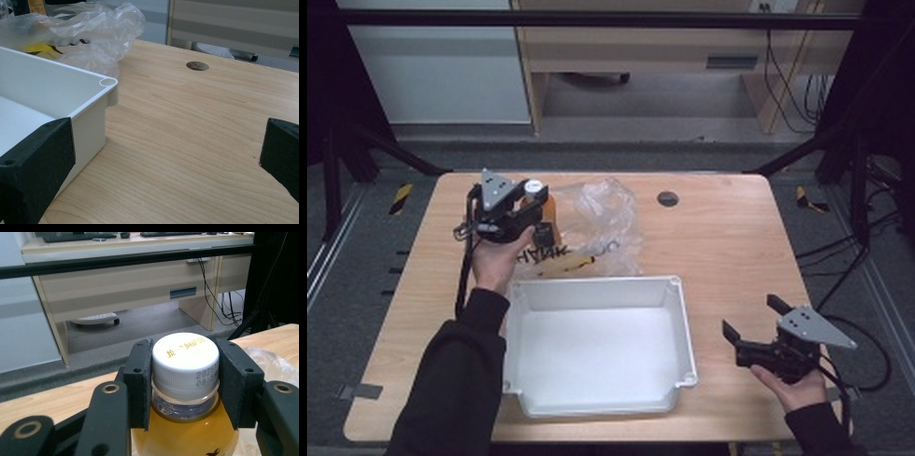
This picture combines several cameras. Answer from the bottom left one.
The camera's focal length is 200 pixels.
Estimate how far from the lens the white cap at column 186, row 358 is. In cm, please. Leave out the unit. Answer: 7.6
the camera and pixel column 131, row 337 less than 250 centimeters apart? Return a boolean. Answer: true
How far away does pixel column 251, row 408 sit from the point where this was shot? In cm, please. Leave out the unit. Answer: 7.2
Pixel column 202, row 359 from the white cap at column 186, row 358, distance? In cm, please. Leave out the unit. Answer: 0.6
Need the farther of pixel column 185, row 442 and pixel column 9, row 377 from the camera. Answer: pixel column 9, row 377
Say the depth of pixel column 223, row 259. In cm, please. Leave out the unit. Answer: 144.7
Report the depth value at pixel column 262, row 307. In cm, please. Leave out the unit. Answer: 134.4
